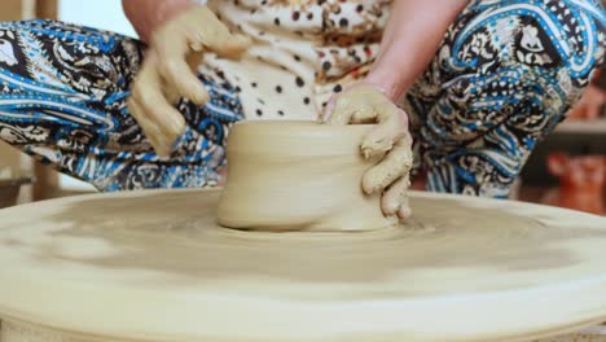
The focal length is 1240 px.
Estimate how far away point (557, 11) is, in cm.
183.9
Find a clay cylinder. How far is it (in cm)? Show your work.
Location: (298, 179)
Opposite edges: (228, 171), (378, 196)
Apparent span = sqrt((378 - 228)**2 + (196 - 171)**2) = 152 px
True span ~ 17.0 cm
Depth = focal length * true span / apparent span = 1240 * 17.0 / 152 = 138.7 cm
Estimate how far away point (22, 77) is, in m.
1.882
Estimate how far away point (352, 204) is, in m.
1.396
